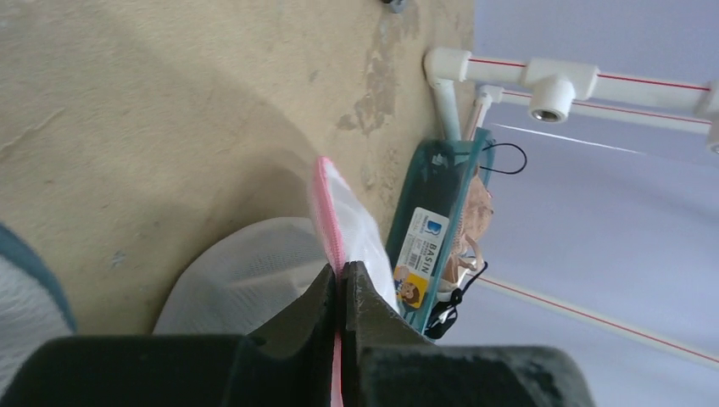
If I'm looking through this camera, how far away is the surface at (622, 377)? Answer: 67.4 centimeters
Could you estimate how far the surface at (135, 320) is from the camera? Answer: 17.2 centimeters
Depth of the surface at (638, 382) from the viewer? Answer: 66.6 centimeters
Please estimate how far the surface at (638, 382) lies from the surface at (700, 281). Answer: 22.8 centimeters
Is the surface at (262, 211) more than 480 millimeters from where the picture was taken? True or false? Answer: false
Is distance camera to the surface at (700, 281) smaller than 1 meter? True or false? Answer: true
